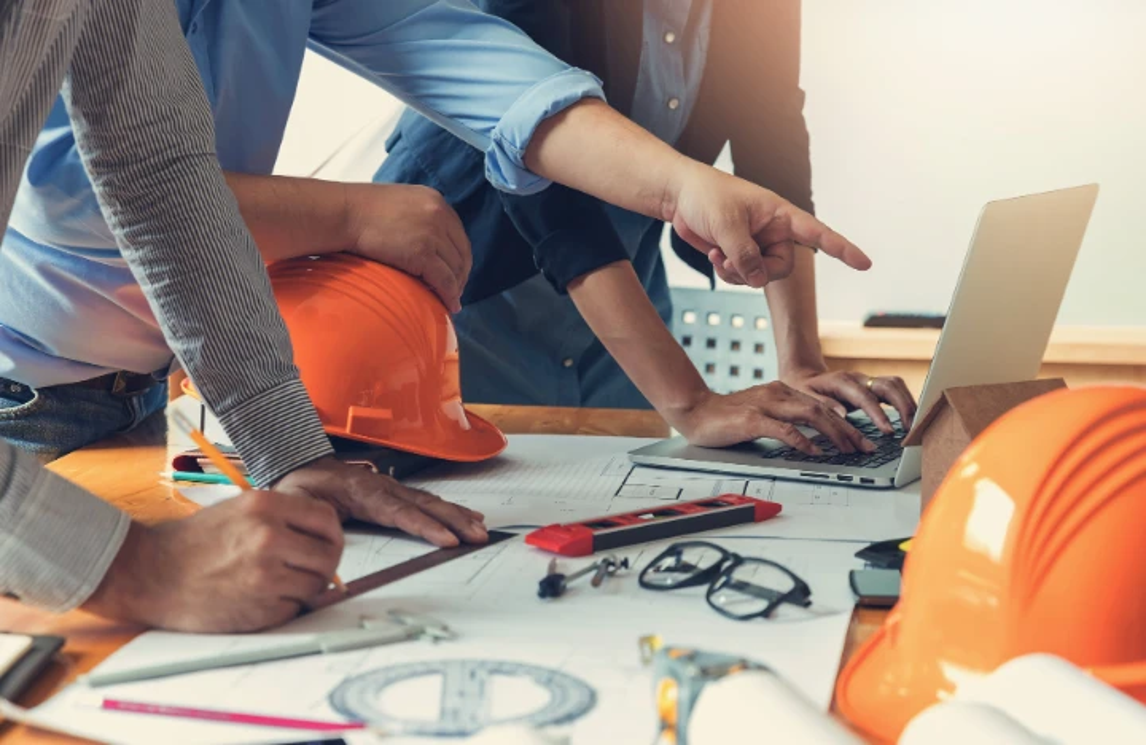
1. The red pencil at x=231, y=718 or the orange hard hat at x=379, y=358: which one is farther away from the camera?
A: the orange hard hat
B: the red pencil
A: the orange hard hat
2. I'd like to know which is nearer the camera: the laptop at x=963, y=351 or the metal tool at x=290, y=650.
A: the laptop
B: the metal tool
B: the metal tool
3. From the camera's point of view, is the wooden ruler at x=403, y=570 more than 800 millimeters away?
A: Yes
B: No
A: Yes
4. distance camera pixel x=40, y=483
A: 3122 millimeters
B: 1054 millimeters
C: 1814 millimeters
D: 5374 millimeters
B: 1054 millimeters
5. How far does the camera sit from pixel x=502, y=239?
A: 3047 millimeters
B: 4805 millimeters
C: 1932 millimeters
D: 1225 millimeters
C: 1932 millimeters
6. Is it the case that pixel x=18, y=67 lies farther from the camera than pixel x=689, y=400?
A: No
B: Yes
A: No
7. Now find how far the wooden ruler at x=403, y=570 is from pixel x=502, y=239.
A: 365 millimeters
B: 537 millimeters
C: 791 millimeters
C: 791 millimeters
